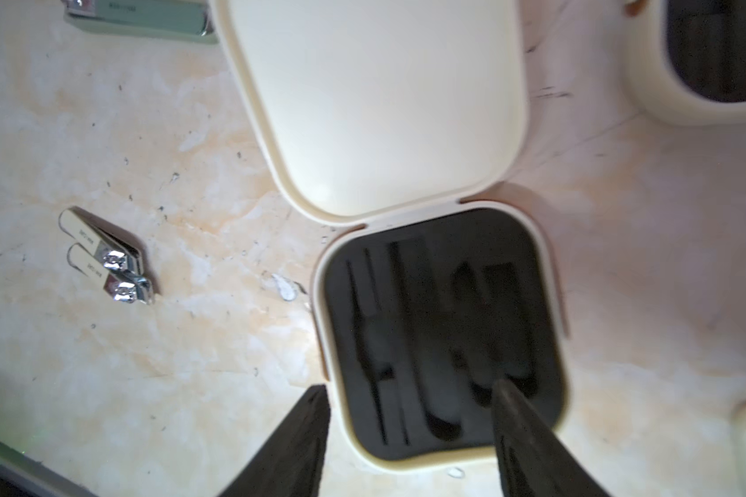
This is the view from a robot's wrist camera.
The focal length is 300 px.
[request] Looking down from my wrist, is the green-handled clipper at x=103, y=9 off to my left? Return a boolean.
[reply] True
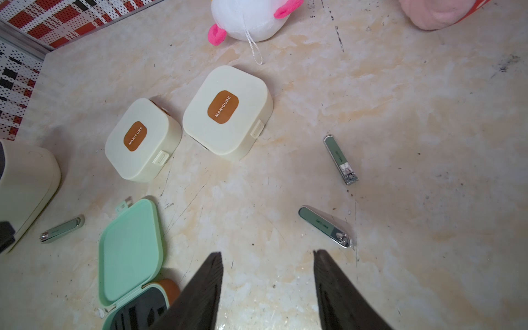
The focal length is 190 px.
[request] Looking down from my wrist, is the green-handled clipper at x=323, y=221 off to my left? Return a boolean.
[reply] False
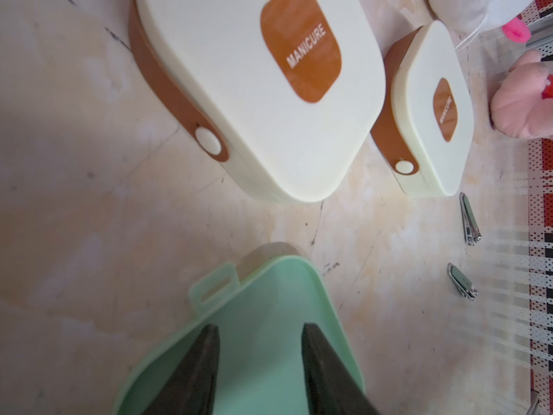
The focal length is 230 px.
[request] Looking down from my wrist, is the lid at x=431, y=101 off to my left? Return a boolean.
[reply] False
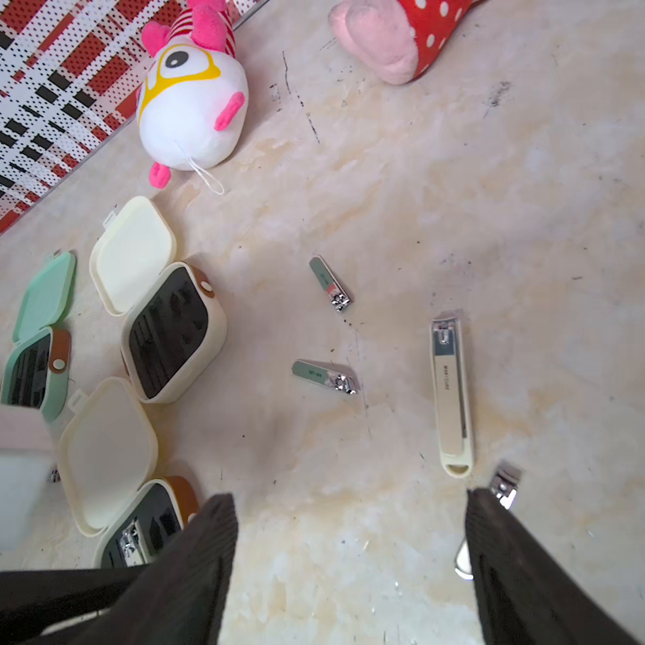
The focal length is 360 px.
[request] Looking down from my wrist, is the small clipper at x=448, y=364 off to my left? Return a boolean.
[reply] False
